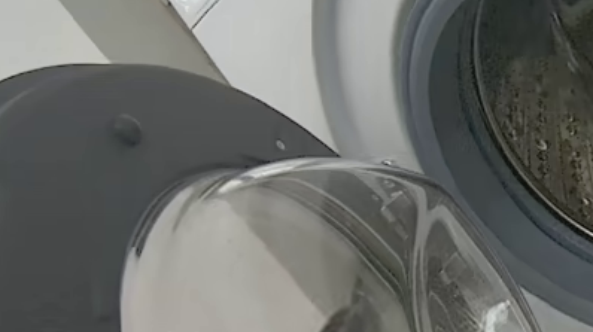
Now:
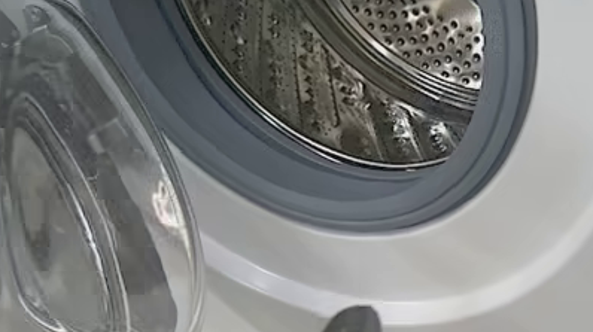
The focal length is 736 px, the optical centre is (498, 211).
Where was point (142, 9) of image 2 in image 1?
[471, 153]
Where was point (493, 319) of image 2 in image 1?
out of view
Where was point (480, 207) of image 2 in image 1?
out of view
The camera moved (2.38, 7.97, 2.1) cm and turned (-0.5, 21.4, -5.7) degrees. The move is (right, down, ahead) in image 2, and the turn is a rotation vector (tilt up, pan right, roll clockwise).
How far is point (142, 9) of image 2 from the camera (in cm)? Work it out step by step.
Same point in image 1: (471, 153)
Lens distortion: small
With the camera's turn undone = (471, 153) rotated by (0.5, -21.4, 5.7) degrees = (185, 124)
Shift in y = 124 - 9 = 115 px
Pixels from centre = 124 - 211 = -87 px
Depth = (focal length × move down - pixels from centre × move ahead) / shift = (736 × 7.97 - (-87) × 2.1) / 115 = (5865.92 - (-182.7)) / 115 = 6048.62 / 115 = 52.6 cm
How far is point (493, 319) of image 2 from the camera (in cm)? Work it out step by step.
Same point in image 1: out of view, so can't triangulate
Depth by eye ≈ 52.9 cm
